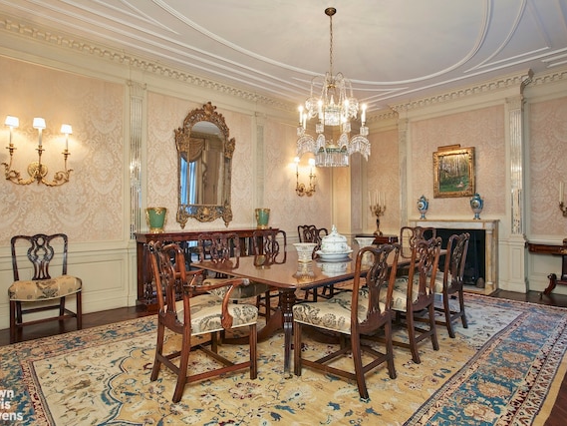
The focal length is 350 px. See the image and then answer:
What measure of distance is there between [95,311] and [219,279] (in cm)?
187

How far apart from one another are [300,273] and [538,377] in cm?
178

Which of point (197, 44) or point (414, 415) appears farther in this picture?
point (197, 44)

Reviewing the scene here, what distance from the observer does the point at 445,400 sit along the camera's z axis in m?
2.05

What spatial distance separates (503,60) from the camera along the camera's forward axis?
14.7ft

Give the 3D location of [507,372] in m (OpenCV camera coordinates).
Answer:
(1.59, 1.13, 2.39)

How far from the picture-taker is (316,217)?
22.5 ft

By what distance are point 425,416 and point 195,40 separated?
13.9 ft

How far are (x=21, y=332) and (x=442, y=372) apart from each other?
3834mm

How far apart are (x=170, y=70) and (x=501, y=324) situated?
5020 mm

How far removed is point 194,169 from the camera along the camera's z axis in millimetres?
5095

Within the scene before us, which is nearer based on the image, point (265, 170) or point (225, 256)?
point (225, 256)

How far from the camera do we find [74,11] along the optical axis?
3.50m

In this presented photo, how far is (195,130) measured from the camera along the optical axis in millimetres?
5106

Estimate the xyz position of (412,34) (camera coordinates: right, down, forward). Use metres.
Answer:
(1.45, -2.02, 3.84)

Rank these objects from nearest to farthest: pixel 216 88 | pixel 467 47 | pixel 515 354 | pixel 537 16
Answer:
pixel 515 354
pixel 537 16
pixel 467 47
pixel 216 88

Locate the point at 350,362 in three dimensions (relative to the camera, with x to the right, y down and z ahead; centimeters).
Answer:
(51, 113, 260)

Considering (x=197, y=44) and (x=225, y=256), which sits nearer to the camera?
(x=225, y=256)

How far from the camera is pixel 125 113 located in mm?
4454

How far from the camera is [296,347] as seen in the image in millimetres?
2406

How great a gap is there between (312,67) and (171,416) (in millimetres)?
4356

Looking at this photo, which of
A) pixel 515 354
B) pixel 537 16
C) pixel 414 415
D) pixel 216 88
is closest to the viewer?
pixel 414 415

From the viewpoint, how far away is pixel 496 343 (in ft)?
9.56
